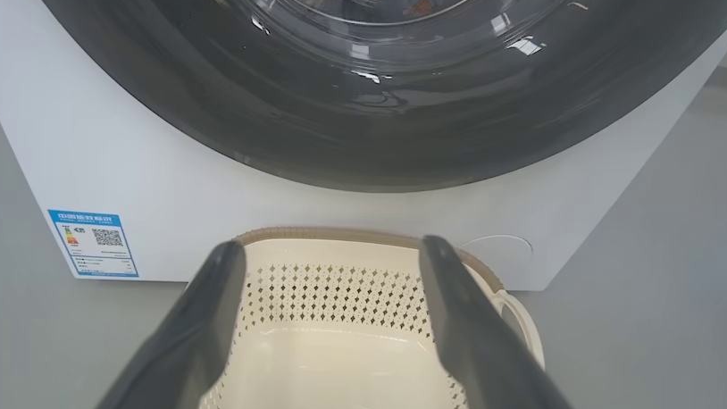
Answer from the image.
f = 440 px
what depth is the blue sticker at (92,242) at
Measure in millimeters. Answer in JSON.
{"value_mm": 448}
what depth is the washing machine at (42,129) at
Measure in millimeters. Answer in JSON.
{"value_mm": 343}
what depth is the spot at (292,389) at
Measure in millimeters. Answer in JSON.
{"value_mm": 468}
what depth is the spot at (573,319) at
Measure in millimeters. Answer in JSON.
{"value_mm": 589}
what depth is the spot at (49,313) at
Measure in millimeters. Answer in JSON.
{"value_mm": 471}
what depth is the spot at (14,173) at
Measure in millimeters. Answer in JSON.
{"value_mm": 588}
